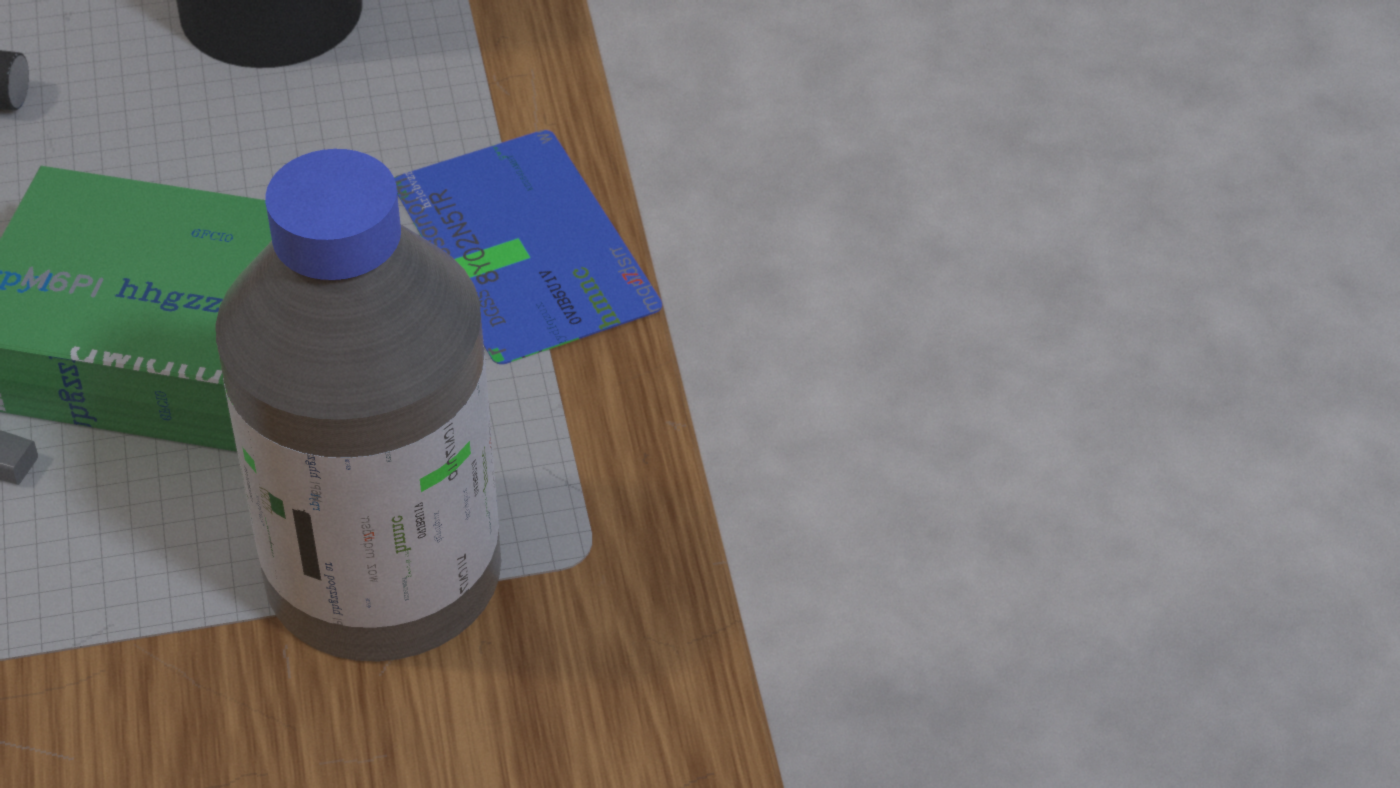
Which lies at a shorter distance from the camera: the bottle seen at 361,417 or the card?
=> The bottle
Tell me if the bottle seen at 361,417 would slide into a 4 inches opening without touching the sides. (Y/N)
=> Y
what is distance of the box to the camera
I need it in inches.
=> 28.2 inches
Next, the distance between the bottle seen at 361,417 and the box seen at 122,303. I need it in inches.
=> 5.7 inches
